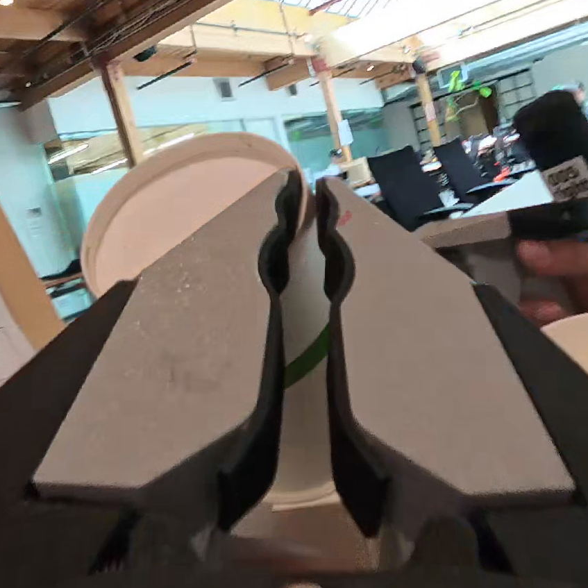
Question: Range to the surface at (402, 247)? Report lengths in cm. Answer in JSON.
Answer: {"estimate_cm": 10.3}

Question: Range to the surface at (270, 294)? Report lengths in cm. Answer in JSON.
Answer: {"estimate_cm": 9.4}

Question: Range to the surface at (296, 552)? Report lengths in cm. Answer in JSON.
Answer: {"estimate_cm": 20.1}

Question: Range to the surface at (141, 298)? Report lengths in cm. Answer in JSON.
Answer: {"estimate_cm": 9.3}

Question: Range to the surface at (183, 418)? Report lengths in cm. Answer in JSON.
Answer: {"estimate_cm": 7.5}

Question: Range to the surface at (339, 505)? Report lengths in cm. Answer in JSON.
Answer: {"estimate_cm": 17.5}

